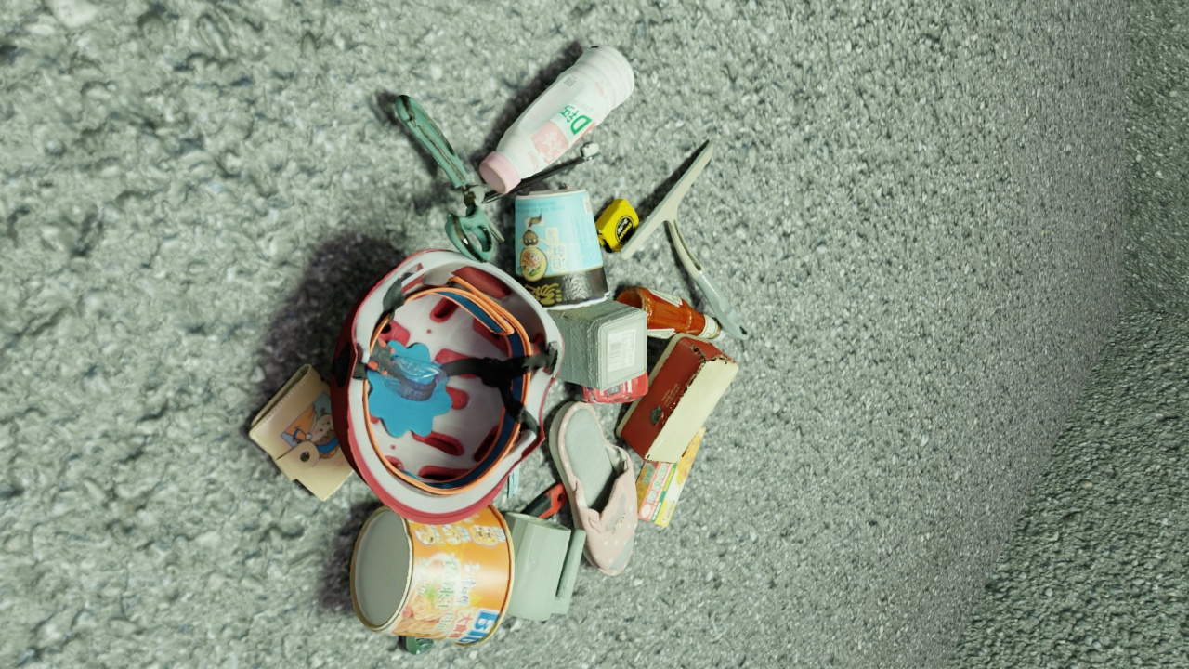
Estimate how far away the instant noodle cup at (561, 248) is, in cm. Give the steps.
Edges: (561, 189), (561, 308)
Real size parallel to the image plane ≈ 12.7 cm
Apparent size = 308 - 189 = 119 px
Focal length ≈ 850 px
Depth = focal length * real size / apparent size = 850 * 12.7 / 119 = 90.7 cm
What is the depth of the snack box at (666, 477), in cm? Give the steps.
Edges: (703, 427), (663, 526)
Real size parallel to the image plane ≈ 15.2 cm
Apparent size = sqrt((703 - 663)^2 + (526 - 427)^2) = 107 px
Depth = focal length * real size / apparent size = 850 * 15.2 / 107 = 120.7 cm
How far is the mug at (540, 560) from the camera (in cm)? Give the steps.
Edges: (545, 519), (545, 620)
Real size parallel to the image plane ≈ 11.8 cm
Apparent size = 620 - 519 = 101 px
Depth = focal length * real size / apparent size = 850 * 11.8 / 101 = 99.3 cm
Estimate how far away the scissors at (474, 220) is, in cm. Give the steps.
Edges: (416, 101), (485, 262)
Real size parallel to the image plane ≈ 16.1 cm
Apparent size = sqrt((485 - 416)^2 + (262 - 101)^2) = 175 px
Depth = focal length * real size / apparent size = 850 * 16.1 / 175 = 78.2 cm
